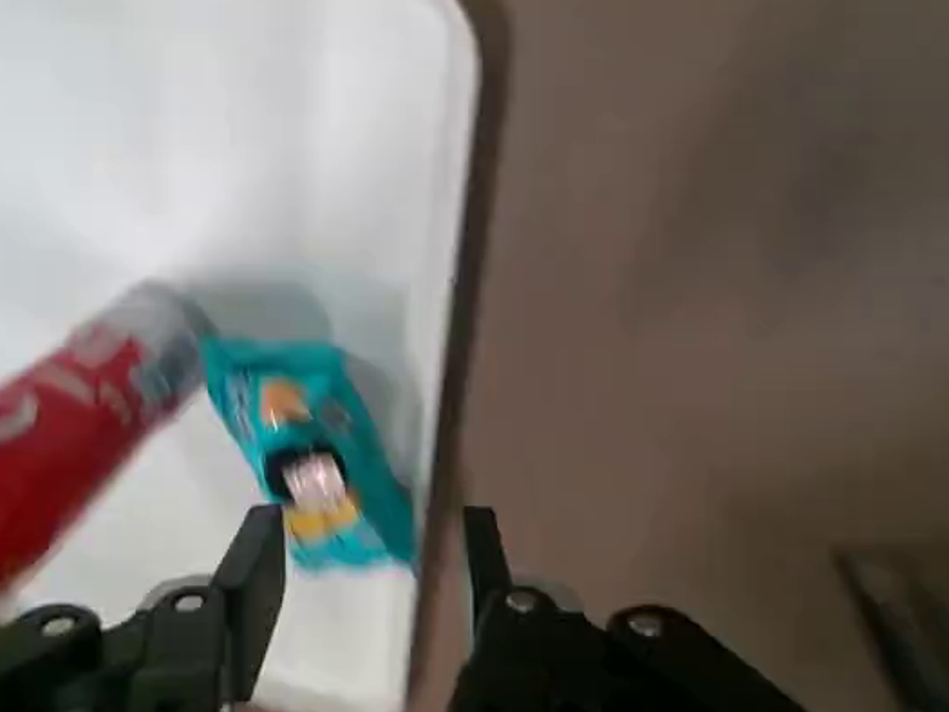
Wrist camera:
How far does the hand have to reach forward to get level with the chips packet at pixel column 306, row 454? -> 8.9 centimetres ahead.
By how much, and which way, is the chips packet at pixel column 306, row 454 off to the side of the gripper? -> For the chips packet at pixel column 306, row 454: 2.9 centimetres left.
